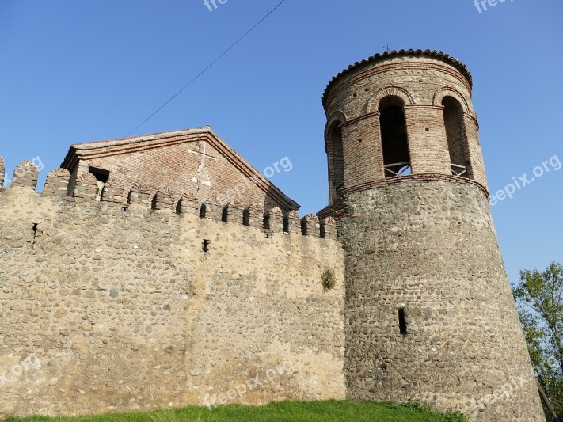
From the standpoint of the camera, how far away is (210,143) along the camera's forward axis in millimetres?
13561

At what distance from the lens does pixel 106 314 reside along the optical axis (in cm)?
806

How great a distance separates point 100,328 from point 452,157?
10.2 m

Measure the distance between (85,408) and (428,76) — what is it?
11.5m

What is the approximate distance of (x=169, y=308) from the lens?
868cm

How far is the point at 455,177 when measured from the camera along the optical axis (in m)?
11.0

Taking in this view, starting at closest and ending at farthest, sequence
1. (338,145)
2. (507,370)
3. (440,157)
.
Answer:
(507,370), (440,157), (338,145)

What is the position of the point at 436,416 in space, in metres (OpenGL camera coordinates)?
(3.04, -4.04, -8.45)

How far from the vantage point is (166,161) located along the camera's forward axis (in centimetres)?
1256

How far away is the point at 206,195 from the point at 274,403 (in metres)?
6.14

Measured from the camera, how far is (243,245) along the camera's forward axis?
1003 centimetres

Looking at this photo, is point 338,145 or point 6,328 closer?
point 6,328

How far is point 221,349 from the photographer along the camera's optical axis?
8895mm

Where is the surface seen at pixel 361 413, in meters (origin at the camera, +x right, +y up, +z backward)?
(1.58, -4.01, -8.47)

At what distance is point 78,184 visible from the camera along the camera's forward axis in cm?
867

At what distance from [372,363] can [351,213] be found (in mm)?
3722

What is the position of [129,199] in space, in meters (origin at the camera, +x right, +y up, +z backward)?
(-3.31, 0.26, -9.18)

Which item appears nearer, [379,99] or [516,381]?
[516,381]

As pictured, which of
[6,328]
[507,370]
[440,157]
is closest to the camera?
[6,328]

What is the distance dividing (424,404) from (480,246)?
12.8ft

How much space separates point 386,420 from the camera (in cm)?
814

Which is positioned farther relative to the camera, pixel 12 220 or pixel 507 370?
pixel 507 370

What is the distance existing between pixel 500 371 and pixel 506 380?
0.21 metres
